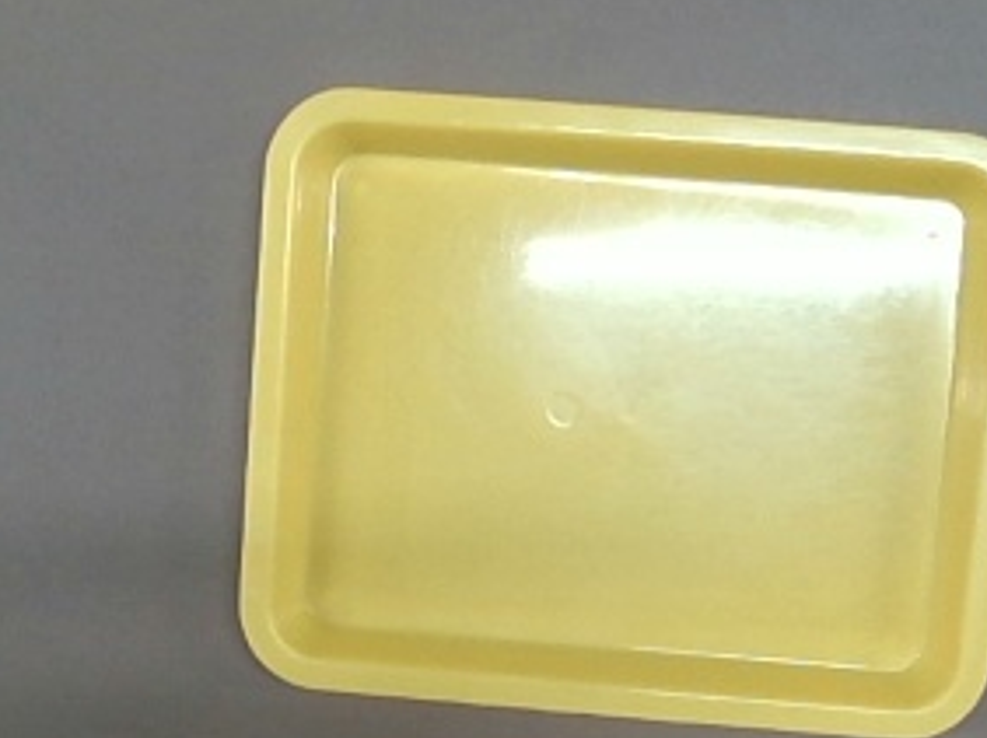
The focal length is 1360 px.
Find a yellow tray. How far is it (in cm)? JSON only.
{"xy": [631, 428], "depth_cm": 61.3}
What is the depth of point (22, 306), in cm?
62.2
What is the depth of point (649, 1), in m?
0.595
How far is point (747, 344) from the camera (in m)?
0.607
